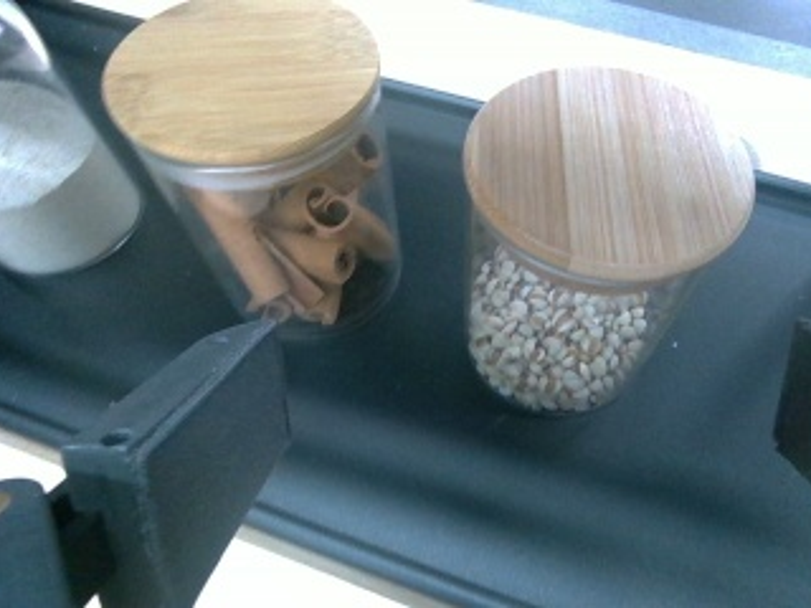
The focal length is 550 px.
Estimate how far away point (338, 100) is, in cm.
13.2
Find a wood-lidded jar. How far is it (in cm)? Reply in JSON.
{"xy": [609, 171], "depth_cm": 12.5}
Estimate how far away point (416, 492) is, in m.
0.17
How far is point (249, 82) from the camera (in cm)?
13.4
